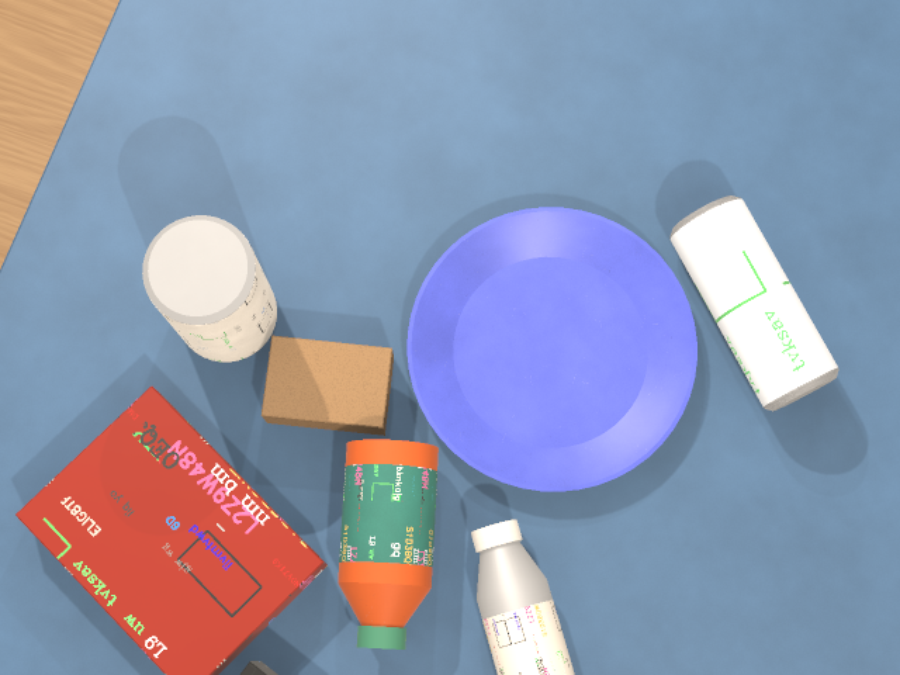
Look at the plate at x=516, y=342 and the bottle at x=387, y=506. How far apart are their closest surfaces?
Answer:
roughly 0.8 cm
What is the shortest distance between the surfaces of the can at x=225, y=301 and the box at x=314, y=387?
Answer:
roughly 0.6 cm
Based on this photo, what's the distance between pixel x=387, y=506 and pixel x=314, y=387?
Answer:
roughly 9.4 cm
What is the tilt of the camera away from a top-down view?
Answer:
roughly 12°
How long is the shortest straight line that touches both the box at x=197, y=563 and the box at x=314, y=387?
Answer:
roughly 3.6 cm
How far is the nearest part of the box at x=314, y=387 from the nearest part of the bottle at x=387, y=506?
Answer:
roughly 1.0 cm
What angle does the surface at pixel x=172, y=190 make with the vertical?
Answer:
roughly 90°
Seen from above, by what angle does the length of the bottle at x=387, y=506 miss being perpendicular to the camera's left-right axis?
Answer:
roughly 2°
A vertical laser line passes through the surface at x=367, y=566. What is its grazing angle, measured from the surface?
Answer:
roughly 70°
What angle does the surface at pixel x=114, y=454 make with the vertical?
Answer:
roughly 90°
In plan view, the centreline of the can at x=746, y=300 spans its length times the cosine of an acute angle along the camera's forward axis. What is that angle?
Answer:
roughly 28°
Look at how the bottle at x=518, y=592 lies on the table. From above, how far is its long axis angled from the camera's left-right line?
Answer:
roughly 74°
